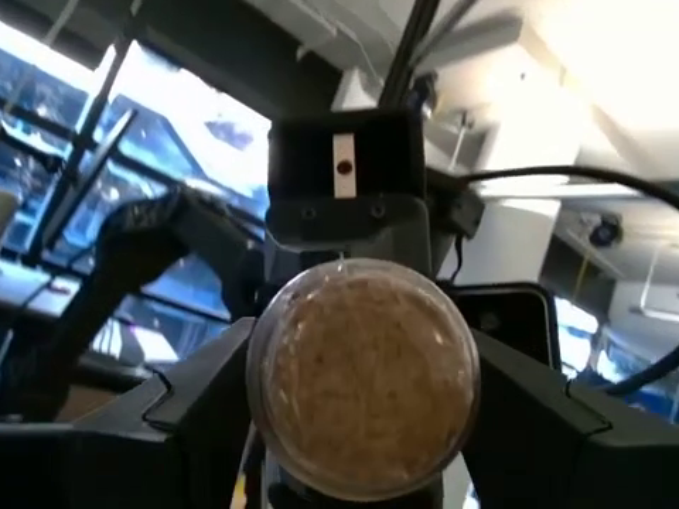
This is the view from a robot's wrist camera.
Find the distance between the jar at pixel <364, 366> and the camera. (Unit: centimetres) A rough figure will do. Roughly 8 centimetres from the viewpoint.
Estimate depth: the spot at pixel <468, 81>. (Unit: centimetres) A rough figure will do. Somewhere near 321 centimetres.
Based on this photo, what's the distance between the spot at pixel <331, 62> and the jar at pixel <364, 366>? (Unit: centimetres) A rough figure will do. It's about 393 centimetres.
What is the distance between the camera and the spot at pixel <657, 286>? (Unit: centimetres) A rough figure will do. The depth is 491 centimetres.
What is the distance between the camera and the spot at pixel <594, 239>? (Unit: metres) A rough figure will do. 4.45 metres from the camera.
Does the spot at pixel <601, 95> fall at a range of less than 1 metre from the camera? No
